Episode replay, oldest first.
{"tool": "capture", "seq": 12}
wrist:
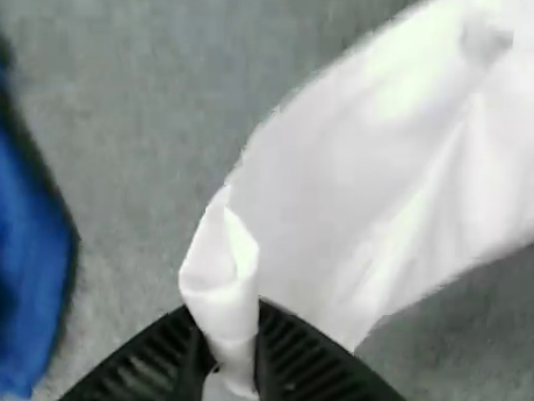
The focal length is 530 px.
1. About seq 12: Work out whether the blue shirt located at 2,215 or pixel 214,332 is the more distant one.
blue shirt located at 2,215
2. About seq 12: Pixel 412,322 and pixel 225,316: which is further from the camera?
pixel 412,322
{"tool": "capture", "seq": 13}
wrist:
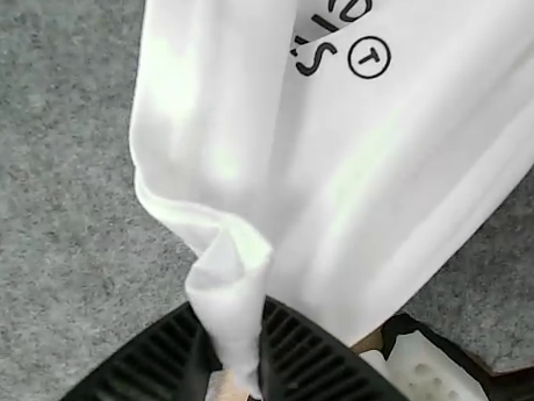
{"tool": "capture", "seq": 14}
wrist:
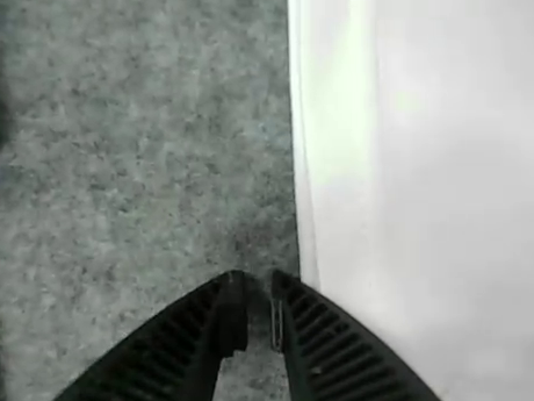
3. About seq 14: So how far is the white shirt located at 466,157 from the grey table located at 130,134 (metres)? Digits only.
0.073
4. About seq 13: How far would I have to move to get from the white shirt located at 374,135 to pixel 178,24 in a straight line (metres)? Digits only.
0.064
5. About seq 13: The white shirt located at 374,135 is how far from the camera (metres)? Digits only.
0.157
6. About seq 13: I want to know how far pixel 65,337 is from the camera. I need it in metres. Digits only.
0.220
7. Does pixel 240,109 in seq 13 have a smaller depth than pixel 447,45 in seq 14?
no
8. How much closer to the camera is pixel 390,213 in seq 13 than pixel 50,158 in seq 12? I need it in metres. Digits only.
0.072
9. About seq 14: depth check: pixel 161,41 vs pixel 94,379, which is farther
pixel 161,41
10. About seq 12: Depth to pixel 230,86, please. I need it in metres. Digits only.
0.227
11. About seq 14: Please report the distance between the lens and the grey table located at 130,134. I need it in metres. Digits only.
0.116
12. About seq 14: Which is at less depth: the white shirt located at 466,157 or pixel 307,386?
pixel 307,386
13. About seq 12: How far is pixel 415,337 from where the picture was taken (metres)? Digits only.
0.256
